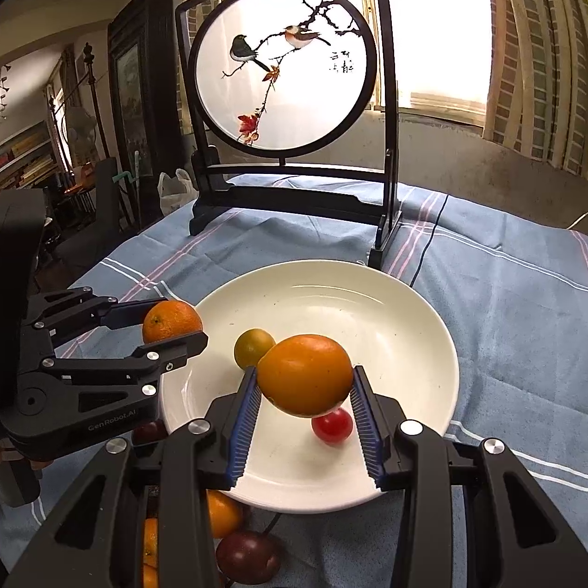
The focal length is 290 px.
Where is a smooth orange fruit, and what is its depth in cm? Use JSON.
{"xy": [305, 374], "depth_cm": 10.3}
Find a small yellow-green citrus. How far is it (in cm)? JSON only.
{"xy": [253, 347], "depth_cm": 23.3}
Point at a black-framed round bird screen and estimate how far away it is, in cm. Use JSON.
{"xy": [281, 70], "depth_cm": 30.1}
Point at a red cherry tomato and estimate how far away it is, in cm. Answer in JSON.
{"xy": [331, 426], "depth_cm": 18.5}
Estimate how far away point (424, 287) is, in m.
0.327
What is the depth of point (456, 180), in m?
0.865
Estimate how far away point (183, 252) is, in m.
0.436
